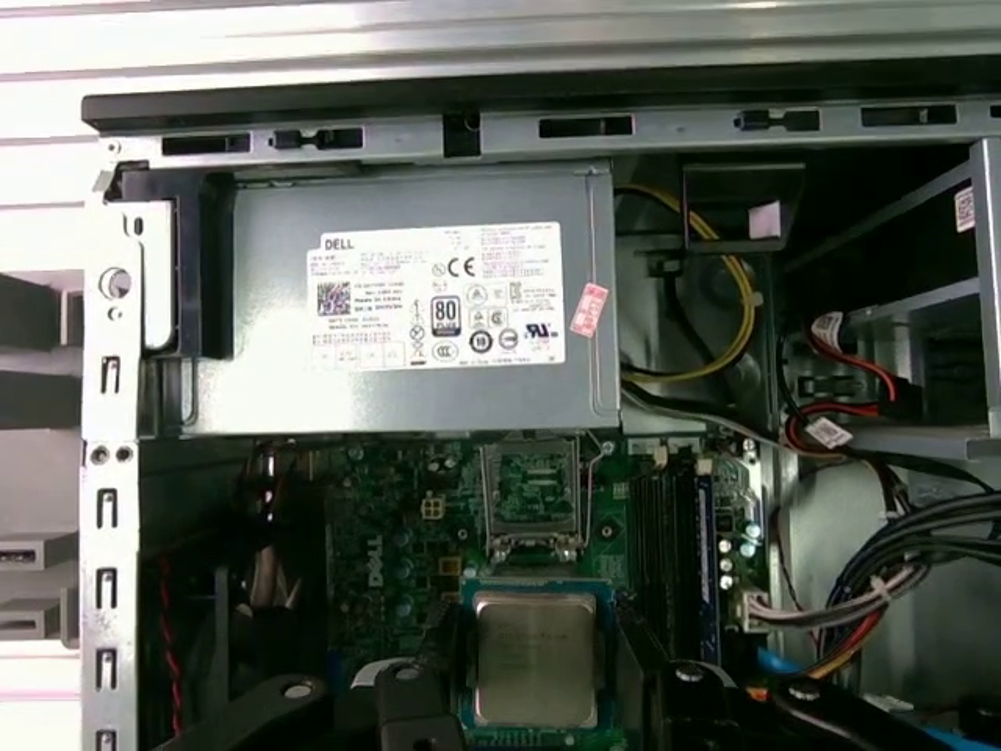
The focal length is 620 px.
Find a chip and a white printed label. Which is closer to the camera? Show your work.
Chip: at (535, 659), depth ≈ 14.9 cm
White printed label: at (440, 299), depth ≈ 18.7 cm
Depths: 14.9 < 18.7
Closer to the camera: chip
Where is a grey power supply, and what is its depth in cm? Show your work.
Location: (393, 299)
Opposite edges: (235, 304), (612, 294)
Size in the image = √((612 - 235)² + (304 - 294)²) = 377 px
Physical size ≈ 11.5 cm
Distance from the camera = focal length × physical size / size in the image = 620 × 11.5 / 377 = 18.9 cm
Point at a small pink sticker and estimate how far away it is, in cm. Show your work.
Location: (590, 307)
Opposite edges: (581, 335), (597, 285)
Size in the image = √((597 - 581)² + (335 - 285)²) = 52 px
Physical size ≈ 1.6 cm
Distance from the camera = focal length × physical size / size in the image = 620 × 1.6 / 52 = 19.1 cm
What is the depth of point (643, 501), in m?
0.316
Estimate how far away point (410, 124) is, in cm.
18.0
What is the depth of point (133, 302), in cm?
17.7
